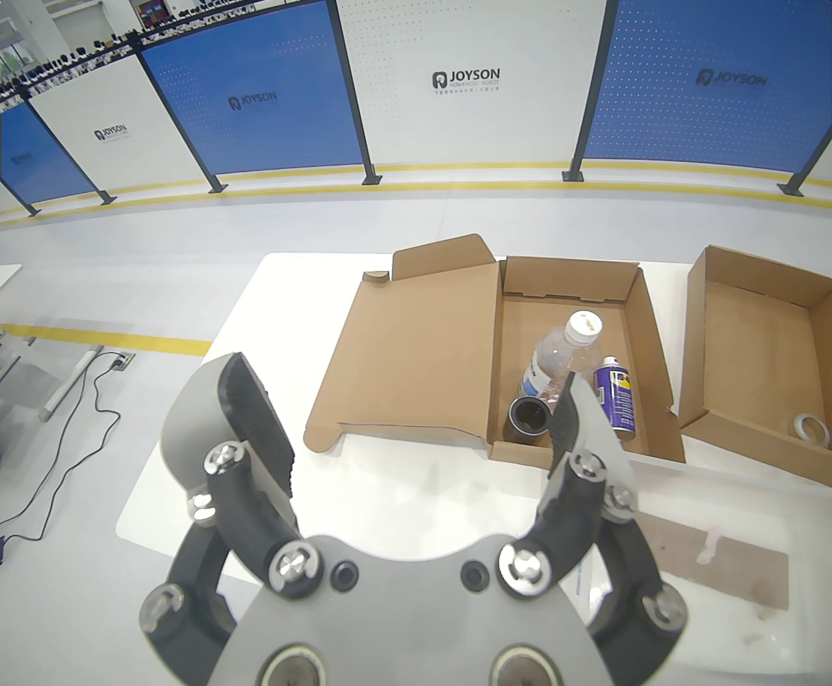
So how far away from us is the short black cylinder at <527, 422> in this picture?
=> Looks like 37.9cm.
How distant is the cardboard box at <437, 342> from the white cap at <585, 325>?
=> ~21.9cm
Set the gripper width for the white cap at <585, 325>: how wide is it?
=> I'd say 2.9cm.
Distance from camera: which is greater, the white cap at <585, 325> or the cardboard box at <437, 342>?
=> The cardboard box is deeper.
